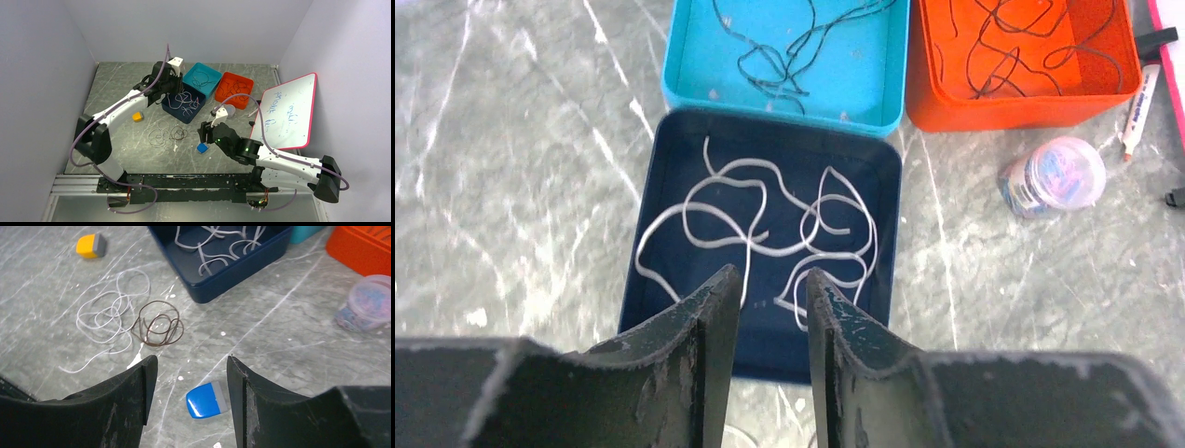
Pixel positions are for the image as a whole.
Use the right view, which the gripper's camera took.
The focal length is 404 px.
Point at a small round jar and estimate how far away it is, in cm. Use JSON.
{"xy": [1053, 175], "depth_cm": 31.6}
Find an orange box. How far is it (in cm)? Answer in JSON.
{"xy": [1002, 108], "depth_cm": 32.6}
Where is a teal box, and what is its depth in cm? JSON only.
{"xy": [861, 64], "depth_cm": 36.9}
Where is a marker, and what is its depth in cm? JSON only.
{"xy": [1137, 112], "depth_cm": 38.4}
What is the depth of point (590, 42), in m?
0.35
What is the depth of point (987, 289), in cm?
35.3
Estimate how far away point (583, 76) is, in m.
0.34
